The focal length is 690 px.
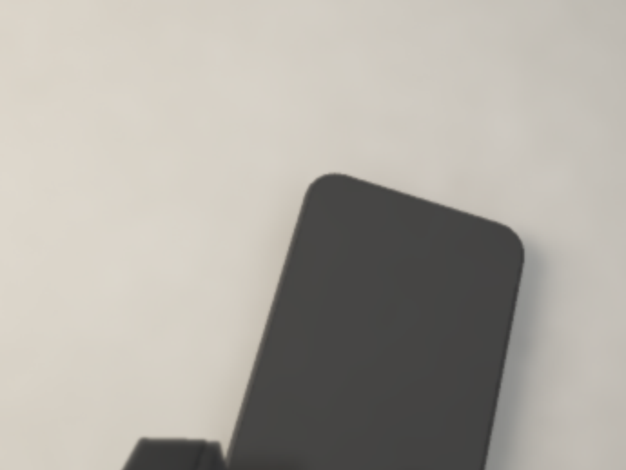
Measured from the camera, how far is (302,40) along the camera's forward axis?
0.249 m

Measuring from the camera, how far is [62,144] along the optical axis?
0.228 m

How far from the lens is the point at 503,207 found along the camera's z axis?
23.5 centimetres

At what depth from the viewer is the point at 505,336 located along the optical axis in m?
0.210

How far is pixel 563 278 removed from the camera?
0.228 m

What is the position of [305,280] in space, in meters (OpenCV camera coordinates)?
(-0.002, 0.014, 0.211)

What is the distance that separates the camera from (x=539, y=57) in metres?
0.257

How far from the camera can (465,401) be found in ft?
0.663

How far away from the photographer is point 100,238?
8.61 inches

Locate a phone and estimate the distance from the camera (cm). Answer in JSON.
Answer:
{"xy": [360, 463], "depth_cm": 19.4}
